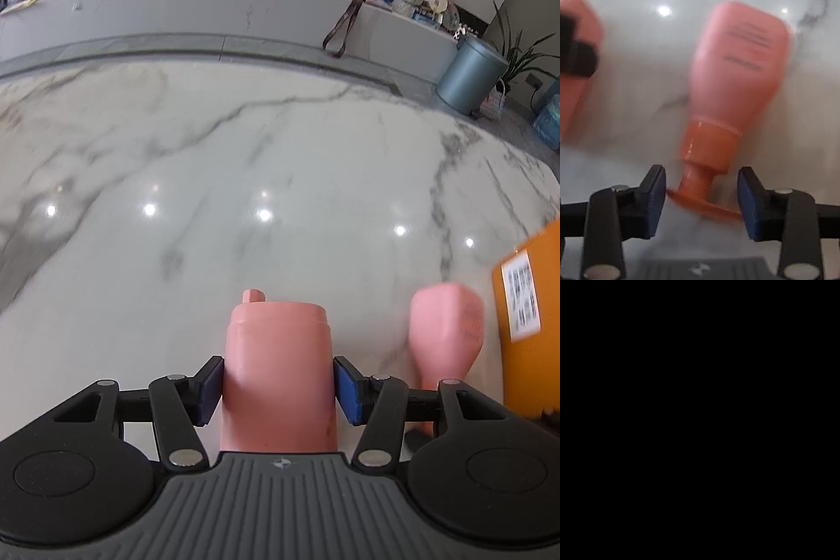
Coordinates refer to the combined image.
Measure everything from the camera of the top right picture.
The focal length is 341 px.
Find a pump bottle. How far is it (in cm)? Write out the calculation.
Position in the image: (736, 71)
Endpoints: (692, 211), (757, 8)
Apparent size = √((757 − 692)² + (211 − 8)²) = 213 px
True size ≈ 9.1 cm
Distance from the camera = focal length × true size / apparent size = 341 × 9.1 / 213 = 14.6 cm
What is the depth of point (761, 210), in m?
0.093
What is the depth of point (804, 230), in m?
0.071
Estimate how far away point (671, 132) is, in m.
0.185
